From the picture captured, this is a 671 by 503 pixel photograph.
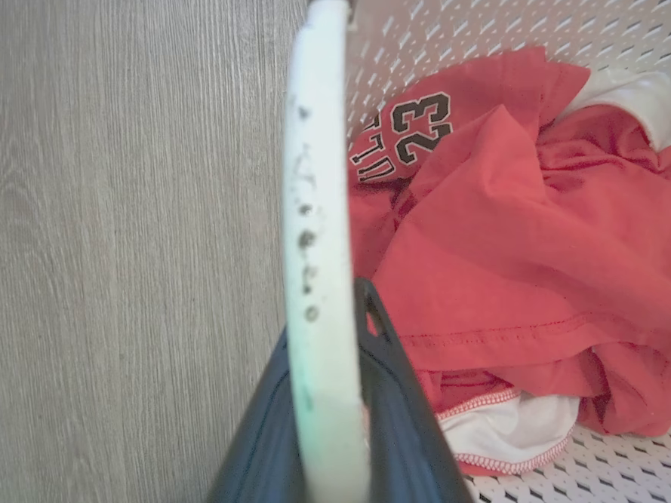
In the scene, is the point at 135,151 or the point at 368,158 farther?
the point at 135,151

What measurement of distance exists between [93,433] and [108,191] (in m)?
0.218

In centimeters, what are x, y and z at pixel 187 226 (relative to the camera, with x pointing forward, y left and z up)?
(33.3, 13.2, 2.3)

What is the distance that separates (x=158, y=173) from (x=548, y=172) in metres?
0.304

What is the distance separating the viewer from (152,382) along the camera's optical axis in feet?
1.106

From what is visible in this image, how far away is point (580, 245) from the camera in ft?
0.443

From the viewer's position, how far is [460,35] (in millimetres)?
156

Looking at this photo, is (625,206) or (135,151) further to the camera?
(135,151)

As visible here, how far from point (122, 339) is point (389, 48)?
32.3cm

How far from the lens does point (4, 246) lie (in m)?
0.317

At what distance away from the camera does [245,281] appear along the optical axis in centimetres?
34.3

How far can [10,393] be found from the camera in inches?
12.88

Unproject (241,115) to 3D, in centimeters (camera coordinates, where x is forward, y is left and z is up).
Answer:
(33.7, 8.6, 12.6)

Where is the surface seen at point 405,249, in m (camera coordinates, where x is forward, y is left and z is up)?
(0.153, -0.029, 0.001)

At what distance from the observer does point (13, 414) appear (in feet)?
1.078

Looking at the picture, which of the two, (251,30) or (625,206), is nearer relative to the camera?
(625,206)

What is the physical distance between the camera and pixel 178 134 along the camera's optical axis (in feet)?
1.082

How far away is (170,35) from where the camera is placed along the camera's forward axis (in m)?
0.326

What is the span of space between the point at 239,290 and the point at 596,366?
275 mm

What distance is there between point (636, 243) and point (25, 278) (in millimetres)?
438

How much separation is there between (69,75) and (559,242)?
39.6cm
